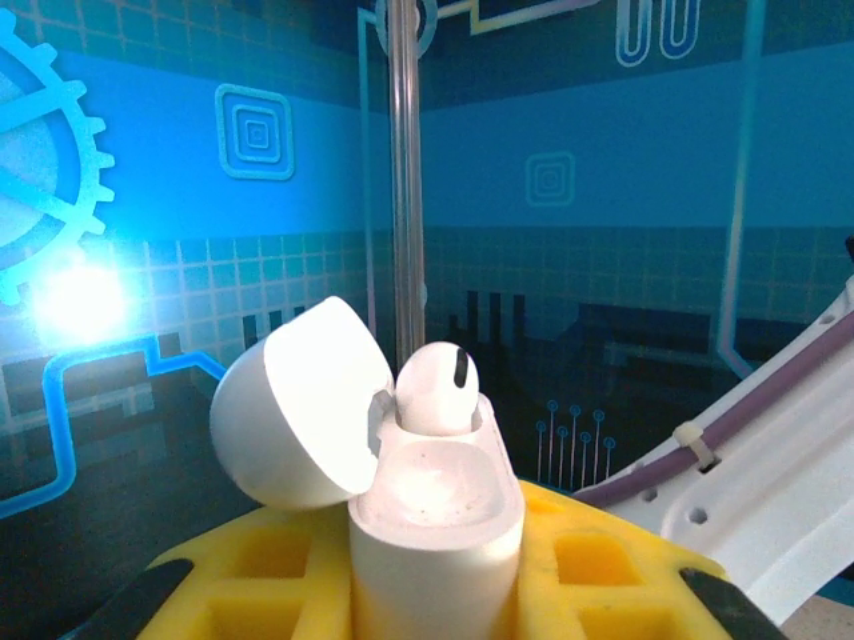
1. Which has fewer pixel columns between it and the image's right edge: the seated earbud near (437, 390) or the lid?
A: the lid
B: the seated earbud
B: the seated earbud
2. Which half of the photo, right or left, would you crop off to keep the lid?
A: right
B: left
A: right
